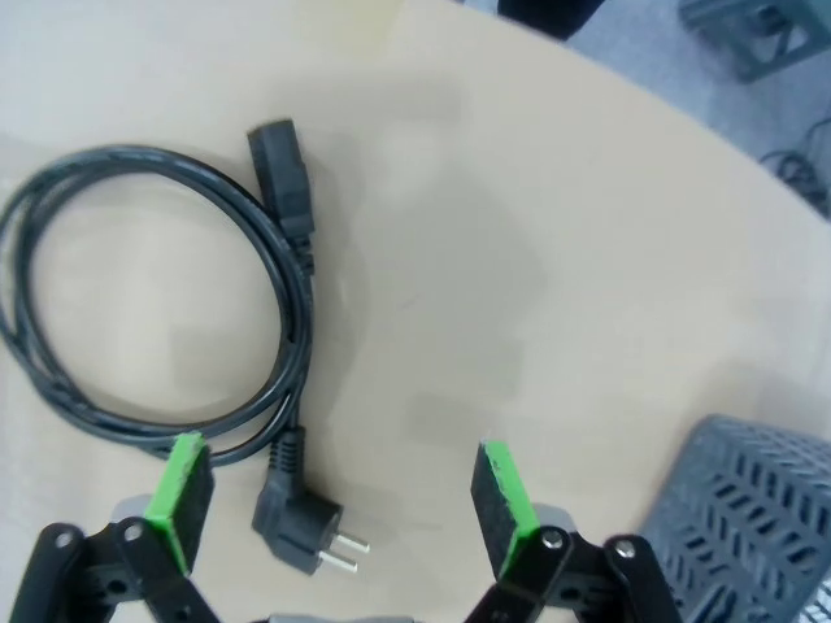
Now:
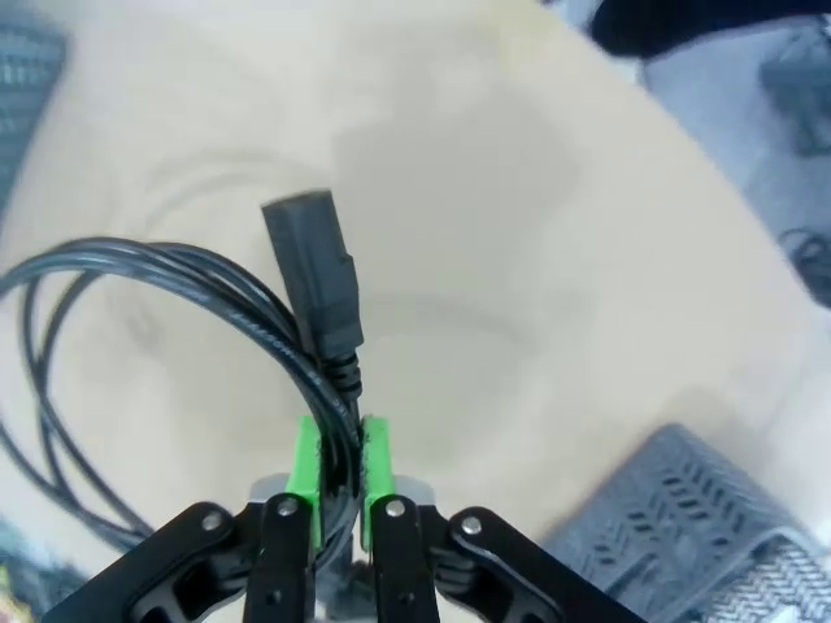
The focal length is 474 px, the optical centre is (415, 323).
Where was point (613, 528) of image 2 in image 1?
[672, 562]
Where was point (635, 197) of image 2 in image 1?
[568, 162]
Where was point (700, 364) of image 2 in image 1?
[718, 336]
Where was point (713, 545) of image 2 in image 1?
[796, 560]
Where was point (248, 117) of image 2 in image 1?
[92, 224]
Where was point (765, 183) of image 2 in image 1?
[722, 121]
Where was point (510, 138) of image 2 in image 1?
[384, 143]
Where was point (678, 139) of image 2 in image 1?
[596, 74]
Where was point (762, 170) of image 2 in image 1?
[715, 109]
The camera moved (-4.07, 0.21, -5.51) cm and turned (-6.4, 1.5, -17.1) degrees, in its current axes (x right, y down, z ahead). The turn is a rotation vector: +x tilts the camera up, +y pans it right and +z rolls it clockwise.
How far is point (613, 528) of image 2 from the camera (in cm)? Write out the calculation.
In image 1: (672, 562)
Lens distortion: too large to triangulate
Depth by eye ≈ 27.7 cm
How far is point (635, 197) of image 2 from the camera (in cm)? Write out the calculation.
In image 1: (568, 162)
Lens distortion: too large to triangulate
Depth by eye ≈ 23.9 cm
